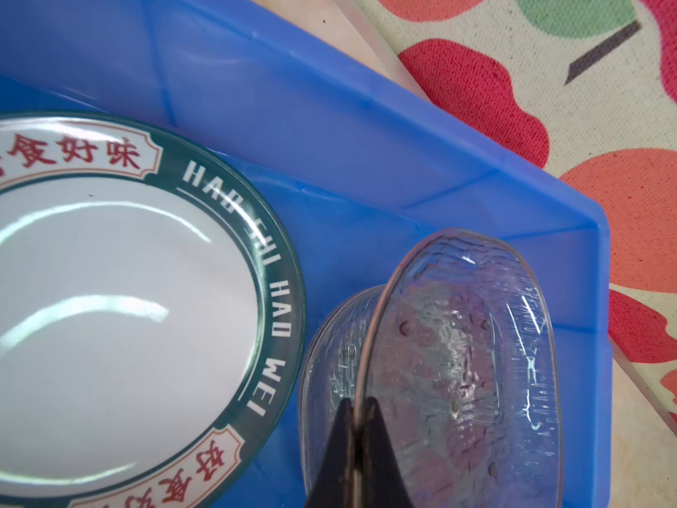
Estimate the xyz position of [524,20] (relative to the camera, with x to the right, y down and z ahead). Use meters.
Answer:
(0.132, -0.154, 0.189)

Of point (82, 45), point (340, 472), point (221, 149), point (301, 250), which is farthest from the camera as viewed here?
point (301, 250)

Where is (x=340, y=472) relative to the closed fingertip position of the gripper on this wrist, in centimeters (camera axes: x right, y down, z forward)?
(-0.5, -0.4, -3.1)

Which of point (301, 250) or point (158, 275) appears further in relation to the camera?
point (301, 250)

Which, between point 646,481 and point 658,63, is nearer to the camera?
point 658,63

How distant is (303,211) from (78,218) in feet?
0.356

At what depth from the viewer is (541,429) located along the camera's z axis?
152mm

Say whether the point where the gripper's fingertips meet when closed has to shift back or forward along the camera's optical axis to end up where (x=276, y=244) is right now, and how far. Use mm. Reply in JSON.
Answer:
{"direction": "forward", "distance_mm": 68}

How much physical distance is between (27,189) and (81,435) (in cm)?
10.2

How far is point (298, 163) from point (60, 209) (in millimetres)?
108

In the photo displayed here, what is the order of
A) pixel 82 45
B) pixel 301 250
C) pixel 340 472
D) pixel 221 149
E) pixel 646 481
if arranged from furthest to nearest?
pixel 646 481 > pixel 301 250 > pixel 221 149 > pixel 82 45 > pixel 340 472

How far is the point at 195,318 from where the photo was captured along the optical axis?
0.154 m

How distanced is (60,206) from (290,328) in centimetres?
11.6

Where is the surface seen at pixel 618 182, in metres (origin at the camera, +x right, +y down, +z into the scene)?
(0.246, -0.059, 0.231)

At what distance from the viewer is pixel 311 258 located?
189mm

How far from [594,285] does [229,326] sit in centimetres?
21.8

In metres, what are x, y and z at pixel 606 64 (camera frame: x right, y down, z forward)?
(0.186, -0.122, 0.181)

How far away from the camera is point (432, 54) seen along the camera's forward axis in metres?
0.241

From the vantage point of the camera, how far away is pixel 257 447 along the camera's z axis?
0.500ft

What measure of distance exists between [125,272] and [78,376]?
4.6 centimetres

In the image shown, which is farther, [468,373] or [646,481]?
[646,481]

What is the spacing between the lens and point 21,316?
12.9 cm

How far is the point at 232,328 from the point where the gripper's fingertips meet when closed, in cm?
9.1

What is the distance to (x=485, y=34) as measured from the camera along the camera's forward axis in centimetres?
20.9

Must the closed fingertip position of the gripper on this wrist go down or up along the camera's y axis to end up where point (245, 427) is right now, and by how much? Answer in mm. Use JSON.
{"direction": "down", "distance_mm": 36}

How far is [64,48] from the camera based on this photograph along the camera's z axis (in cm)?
10.9

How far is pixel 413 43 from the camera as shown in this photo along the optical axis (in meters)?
0.244
